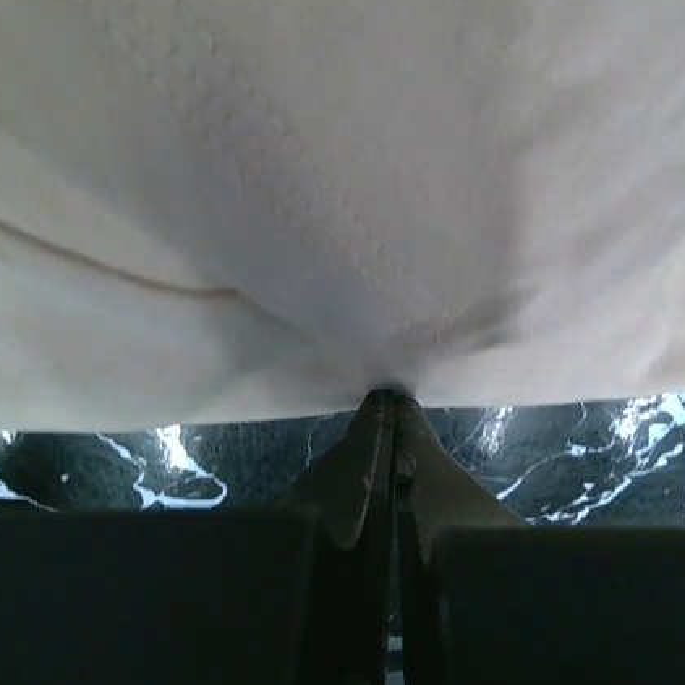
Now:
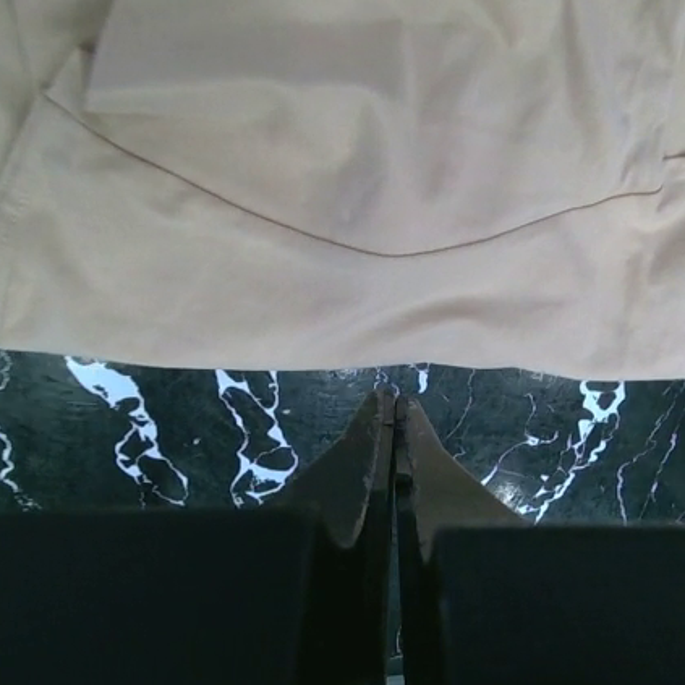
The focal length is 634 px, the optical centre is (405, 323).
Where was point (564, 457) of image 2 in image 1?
[620, 464]
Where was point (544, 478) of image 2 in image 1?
[588, 486]
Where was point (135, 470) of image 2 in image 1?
out of view
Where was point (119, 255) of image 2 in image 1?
out of view
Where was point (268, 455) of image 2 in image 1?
[180, 486]
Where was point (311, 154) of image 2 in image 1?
hidden
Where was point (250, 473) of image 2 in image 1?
[159, 504]
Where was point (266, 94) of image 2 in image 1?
out of view
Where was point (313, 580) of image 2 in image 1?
on the gripper
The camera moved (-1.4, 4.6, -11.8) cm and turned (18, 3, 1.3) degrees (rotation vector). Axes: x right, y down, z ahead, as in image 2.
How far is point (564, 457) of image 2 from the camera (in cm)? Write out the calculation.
Same point in image 1: (620, 464)
Lens distortion: small
Without the rotation = (620, 464) rotated by (-18, -3, -1.3) degrees = (615, 687)
Disparity in y = 687 - 457 = 230 px
Pixels from centre = 687 - 323 = 364 px
Depth = (focal length * move down - pixels from centre * move ahead) / disparity = (634 * 4.6 - 364 * (-11.8)) / 230 = (2916.4 - (-4295.2)) / 230 = 7211.6 / 230 = 31.4 cm
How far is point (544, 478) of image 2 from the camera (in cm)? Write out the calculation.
Same point in image 1: (588, 486)
Lens distortion: small
Without the rotation = (588, 486) rotated by (-18, -3, -1.3) degrees = (582, 716)
Disparity in y = 716 - 478 = 238 px
Pixels from centre = 716 - 323 = 393 px
Depth = (focal length * move down - pixels from centre * move ahead) / disparity = (634 * 4.6 - 393 * (-11.8)) / 238 = (2916.4 - (-4637.4)) / 238 = 7553.8 / 238 = 31.7 cm
